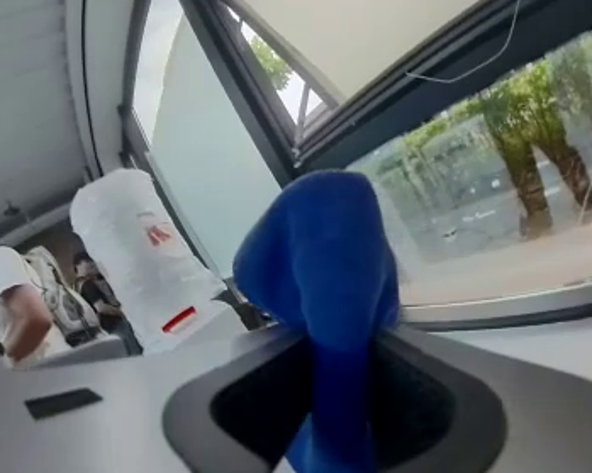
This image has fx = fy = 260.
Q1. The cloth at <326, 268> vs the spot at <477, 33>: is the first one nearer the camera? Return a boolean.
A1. True

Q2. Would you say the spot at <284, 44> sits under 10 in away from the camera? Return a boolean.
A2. False

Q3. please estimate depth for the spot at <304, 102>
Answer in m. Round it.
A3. 0.85 m.

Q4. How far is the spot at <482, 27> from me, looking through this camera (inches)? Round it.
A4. 11 in.

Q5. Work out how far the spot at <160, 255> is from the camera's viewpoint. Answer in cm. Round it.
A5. 70 cm.

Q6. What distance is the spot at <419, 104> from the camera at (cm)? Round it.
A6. 44 cm.

